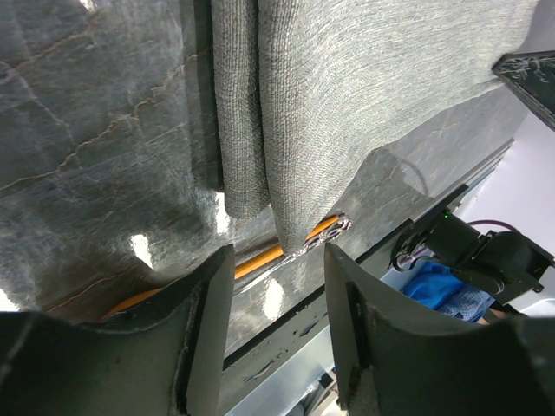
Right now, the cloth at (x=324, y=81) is 7 cm from the gripper tips.
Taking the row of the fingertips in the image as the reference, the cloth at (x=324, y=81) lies above it.
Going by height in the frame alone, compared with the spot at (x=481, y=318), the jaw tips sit higher.
